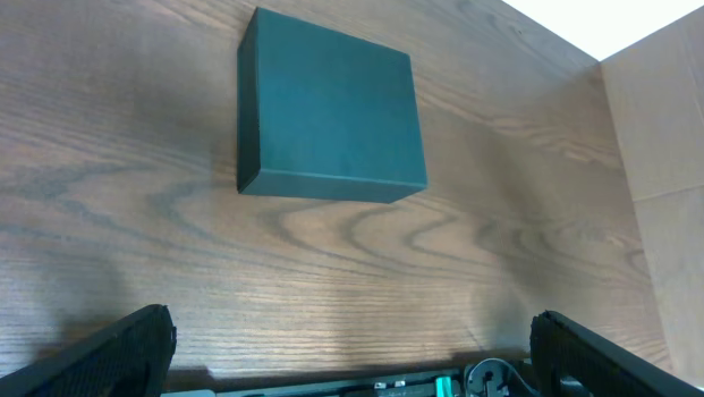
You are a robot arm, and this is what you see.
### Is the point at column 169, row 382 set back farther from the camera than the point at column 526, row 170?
no

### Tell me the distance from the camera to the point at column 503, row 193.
63.9 centimetres

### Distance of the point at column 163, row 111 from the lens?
38.3 centimetres

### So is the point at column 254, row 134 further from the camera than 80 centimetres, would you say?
no

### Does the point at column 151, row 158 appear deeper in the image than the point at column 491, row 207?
no

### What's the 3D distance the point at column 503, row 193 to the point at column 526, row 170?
9.6 centimetres

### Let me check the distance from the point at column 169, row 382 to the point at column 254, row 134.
23.8 centimetres

